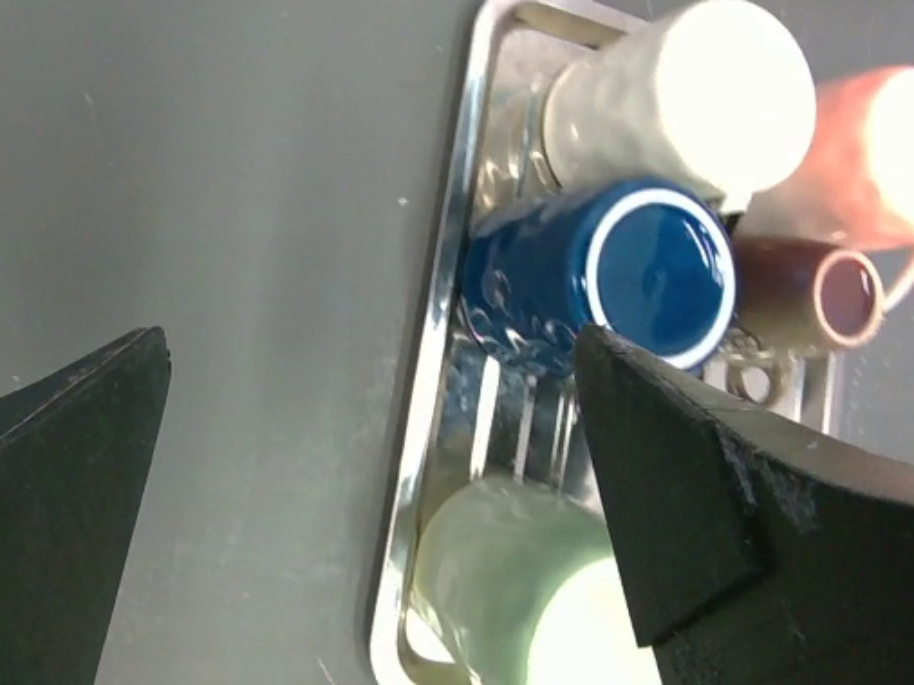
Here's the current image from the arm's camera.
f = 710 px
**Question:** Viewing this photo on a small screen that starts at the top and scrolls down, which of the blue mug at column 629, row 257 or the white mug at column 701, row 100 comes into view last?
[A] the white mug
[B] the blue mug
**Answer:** B

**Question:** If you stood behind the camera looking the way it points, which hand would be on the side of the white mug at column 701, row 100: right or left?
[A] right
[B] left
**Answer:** A

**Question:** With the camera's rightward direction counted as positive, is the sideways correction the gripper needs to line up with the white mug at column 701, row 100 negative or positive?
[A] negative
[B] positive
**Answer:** B

